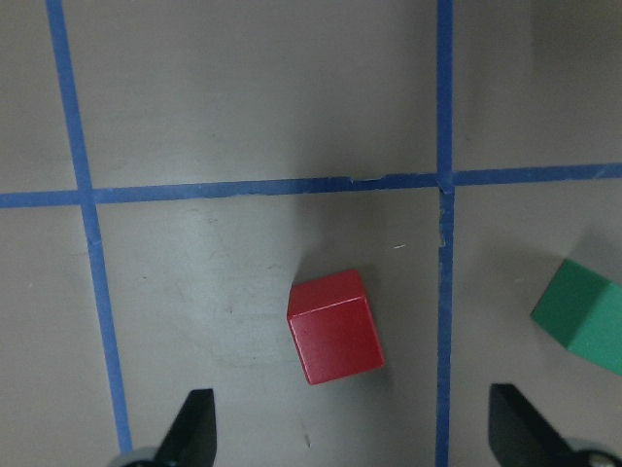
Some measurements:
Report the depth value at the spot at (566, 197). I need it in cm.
29.9

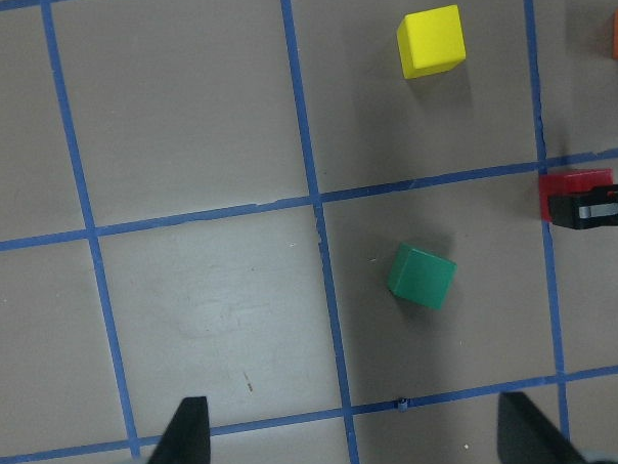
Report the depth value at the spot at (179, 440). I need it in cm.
11.9

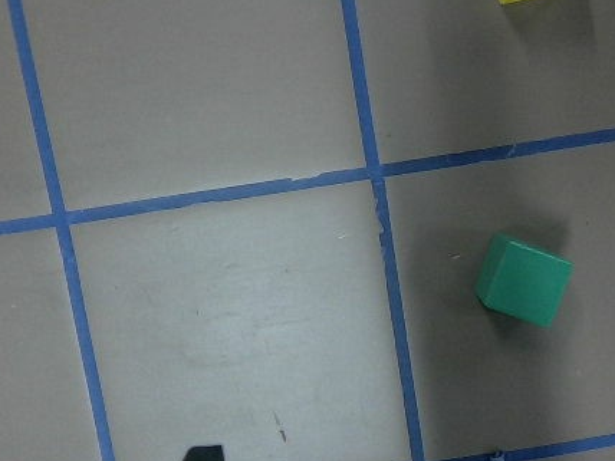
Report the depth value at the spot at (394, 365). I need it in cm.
51.3

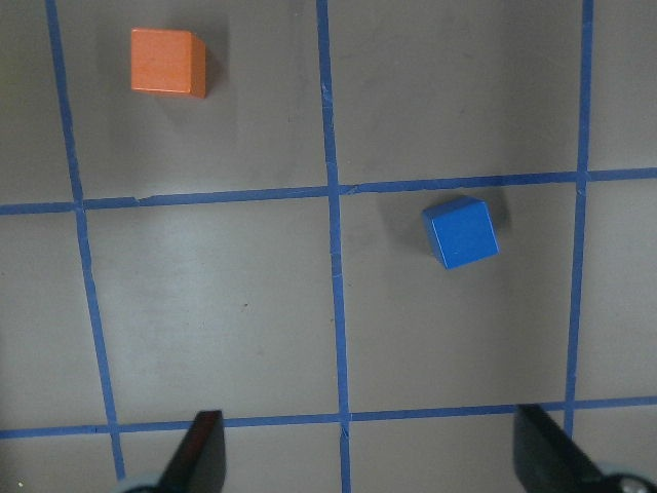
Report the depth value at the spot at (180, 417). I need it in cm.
50.4

